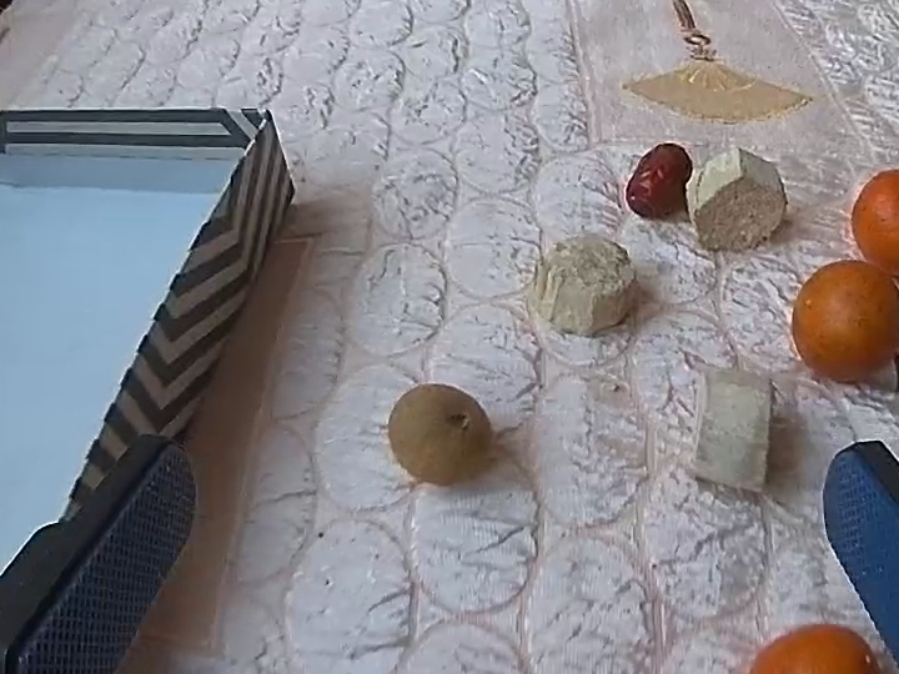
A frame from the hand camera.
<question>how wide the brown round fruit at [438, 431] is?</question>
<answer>2.4 centimetres.</answer>
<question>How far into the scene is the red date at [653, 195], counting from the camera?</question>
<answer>24.0 centimetres.</answer>
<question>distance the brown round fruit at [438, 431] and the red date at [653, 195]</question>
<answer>10.9 centimetres.</answer>
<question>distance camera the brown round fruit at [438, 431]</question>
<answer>17.3 centimetres.</answer>
